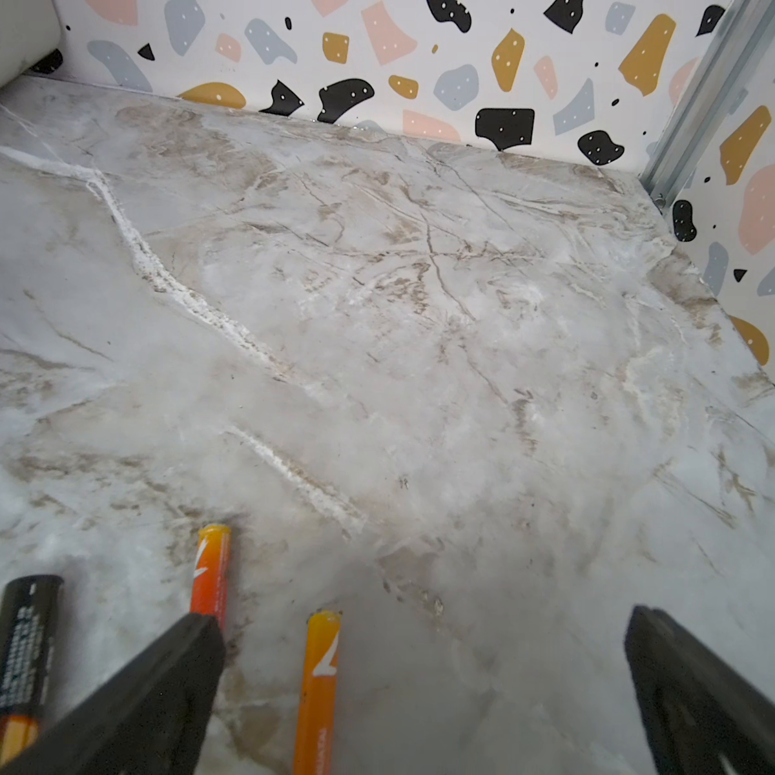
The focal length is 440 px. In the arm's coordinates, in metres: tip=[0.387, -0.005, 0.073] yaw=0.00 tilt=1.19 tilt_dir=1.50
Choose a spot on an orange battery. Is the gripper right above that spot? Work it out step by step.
Orange battery: pixel (319, 685)
Going straight down, the gripper lands at: (399, 685)
Offset right in the image: about -0.025 m
Offset up in the image: about -0.002 m
Image right, in the arm's axes = (cos(yaw), sin(yaw)) = (cos(0.00), sin(0.00)) = (1.000, 0.000)
Image up, in the arm's axes = (-sin(yaw), cos(yaw)) = (0.000, 1.000)
Move = offset right * image right + offset up * image up = -0.025 * (1.000, 0.000) + (-0.002) * (0.000, 1.000) = (-0.025, -0.002) m
Target = tip + move = (0.387, -0.005) + (-0.025, -0.002) = (0.362, -0.007) m
Length of the move = sqrt((-0.025)^2 + (-0.002)^2) = 0.025 m
Lined up (within 0.02 m)? 0.025 >= 0.02, so no
